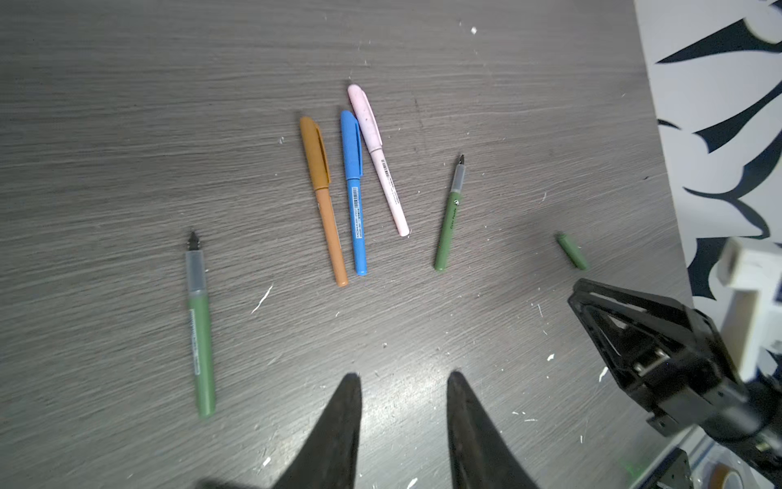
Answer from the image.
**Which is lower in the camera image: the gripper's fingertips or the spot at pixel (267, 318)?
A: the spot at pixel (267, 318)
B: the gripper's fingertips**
B

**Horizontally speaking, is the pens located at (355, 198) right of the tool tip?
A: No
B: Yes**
A

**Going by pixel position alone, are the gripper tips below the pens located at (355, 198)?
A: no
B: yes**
B

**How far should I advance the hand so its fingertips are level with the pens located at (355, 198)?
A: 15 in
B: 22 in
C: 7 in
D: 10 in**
C

